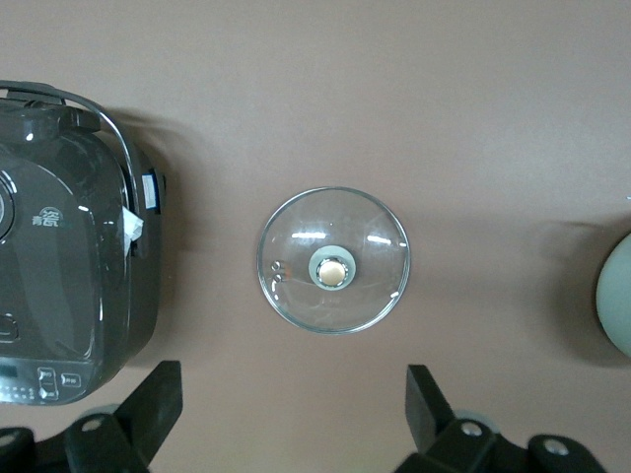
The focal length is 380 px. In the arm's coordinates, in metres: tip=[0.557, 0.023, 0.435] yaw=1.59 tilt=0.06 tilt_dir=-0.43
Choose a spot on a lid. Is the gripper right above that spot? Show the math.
Lid: pixel (59, 276)
Going straight down, the gripper lands at: (319, 240)
Offset right in the picture ≈ -0.287 m
Offset up in the picture ≈ -0.010 m
Picture right, in the arm's axes = (cos(yaw), sin(yaw)) = (cos(1.59), sin(1.59)) = (-0.019, 1.000)
Picture up, in the arm's axes = (-sin(yaw), cos(yaw)) = (-1.000, -0.019)
Move = offset right · picture right + offset up · picture up = -0.287 · (-0.019, 1.000) + (-0.010) · (-1.000, -0.019) = (0.015, -0.287) m
Target = tip + move = (0.557, 0.023) + (0.015, -0.287) = (0.572, -0.264) m
Distance to move = √(0.015² + (-0.287)²) = 0.287 m
Lined up (within 0.02 m)? 0.287 ≥ 0.02, so no
